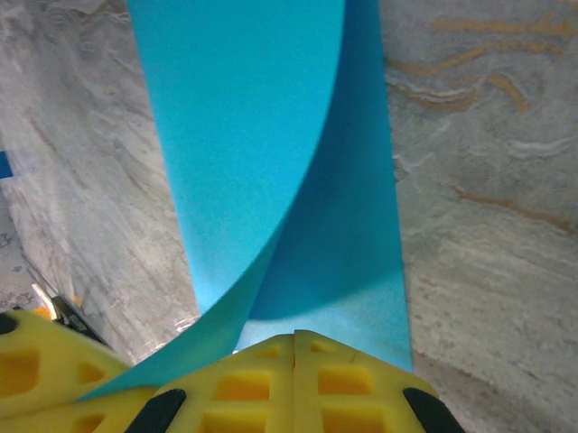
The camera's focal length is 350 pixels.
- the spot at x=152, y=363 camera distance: 8 centimetres
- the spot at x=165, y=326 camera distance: 22 centimetres
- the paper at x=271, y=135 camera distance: 10 centimetres
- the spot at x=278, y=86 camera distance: 10 centimetres
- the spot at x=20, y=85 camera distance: 28 centimetres
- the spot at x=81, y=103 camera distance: 20 centimetres
